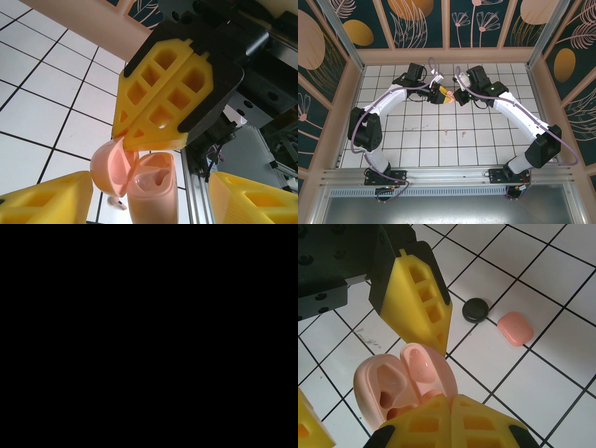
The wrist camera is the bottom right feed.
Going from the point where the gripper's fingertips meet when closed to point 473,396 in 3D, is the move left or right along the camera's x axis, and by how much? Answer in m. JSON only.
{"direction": "right", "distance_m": 0.043}

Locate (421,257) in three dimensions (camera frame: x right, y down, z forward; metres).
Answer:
(-0.014, -0.045, 0.103)

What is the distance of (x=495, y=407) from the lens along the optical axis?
0.30 m

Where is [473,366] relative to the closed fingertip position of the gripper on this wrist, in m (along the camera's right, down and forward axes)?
(0.045, 0.016, 0.232)

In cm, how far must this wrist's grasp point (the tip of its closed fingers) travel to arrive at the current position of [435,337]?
3.8

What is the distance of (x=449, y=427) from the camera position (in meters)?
0.06

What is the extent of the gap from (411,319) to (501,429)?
7.3 centimetres

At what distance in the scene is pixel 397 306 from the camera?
11.2 cm

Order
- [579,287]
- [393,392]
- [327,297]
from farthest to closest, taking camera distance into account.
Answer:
[579,287] > [327,297] > [393,392]

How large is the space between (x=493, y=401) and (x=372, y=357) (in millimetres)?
260

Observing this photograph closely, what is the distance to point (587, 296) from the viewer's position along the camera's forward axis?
1.060 feet

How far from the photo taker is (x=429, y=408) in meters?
0.08

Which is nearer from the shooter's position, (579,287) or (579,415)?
(579,415)

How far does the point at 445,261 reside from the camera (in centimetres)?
40.6

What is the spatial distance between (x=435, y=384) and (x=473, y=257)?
0.37 meters

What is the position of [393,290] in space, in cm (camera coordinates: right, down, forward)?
(-3.2, -2.8, 10.8)

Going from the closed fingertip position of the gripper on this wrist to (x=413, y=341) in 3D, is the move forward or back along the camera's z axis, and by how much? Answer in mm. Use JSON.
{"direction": "forward", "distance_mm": 22}

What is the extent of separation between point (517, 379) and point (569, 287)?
19.7cm

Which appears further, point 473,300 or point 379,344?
point 379,344

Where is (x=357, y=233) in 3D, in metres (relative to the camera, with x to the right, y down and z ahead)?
(-0.045, -0.052, 0.091)

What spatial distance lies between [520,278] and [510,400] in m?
0.23

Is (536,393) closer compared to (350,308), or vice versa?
(536,393)

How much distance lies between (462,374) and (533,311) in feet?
0.56

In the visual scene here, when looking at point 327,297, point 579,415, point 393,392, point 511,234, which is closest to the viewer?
point 393,392

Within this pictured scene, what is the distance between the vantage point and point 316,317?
16.94 inches

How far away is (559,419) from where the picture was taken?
27.7 cm

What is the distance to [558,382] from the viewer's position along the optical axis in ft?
0.96
